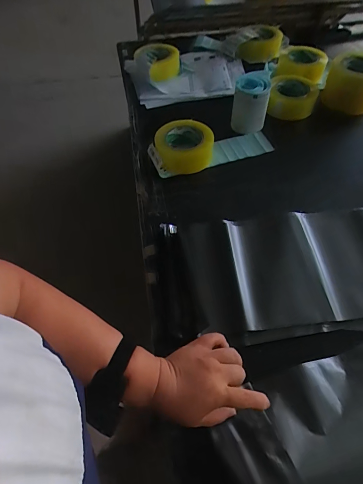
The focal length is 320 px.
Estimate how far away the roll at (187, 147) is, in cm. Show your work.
Edge pixels: (153, 145), (213, 145)
Actual size ≈ 13.1 cm
Size in the image = 213 - 153 = 60 px
Depth = focal length · actual size / size in the image = 320 · 13.1 / 60 = 69.9 cm
